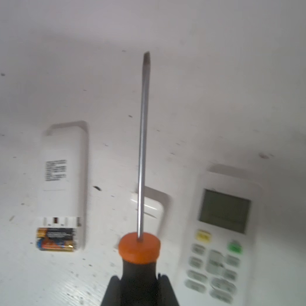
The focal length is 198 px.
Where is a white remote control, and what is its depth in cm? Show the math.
Position in the image: (63, 173)
Opposite edges: (40, 185), (87, 187)
Size in the image = sqrt((87 - 40)^2 + (187 - 185)^2) = 47 px
True size ≈ 5.1 cm
Depth = focal length * true size / size in the image = 198 * 5.1 / 47 = 21.5 cm
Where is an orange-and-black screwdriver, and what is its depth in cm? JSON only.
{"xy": [140, 246], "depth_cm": 8.4}
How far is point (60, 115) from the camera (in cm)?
24.3
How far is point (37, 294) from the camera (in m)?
0.214
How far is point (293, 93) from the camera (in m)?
0.182
